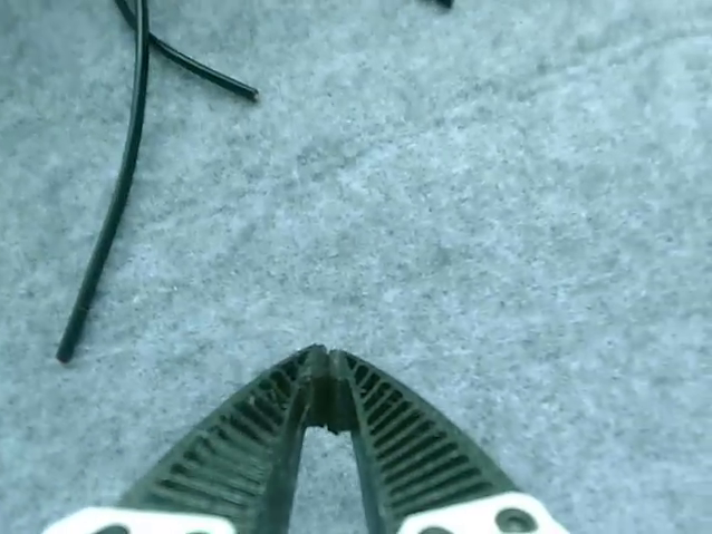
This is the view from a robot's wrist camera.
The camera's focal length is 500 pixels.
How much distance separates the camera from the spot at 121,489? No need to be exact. 14 centimeters or so.
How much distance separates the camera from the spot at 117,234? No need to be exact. 16 centimeters or so.
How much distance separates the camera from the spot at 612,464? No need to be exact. 13 centimeters or so.
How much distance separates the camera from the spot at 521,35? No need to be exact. 17 centimeters or so.
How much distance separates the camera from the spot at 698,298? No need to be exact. 14 centimeters or so.
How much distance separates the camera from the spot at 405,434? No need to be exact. 10 centimeters or so.
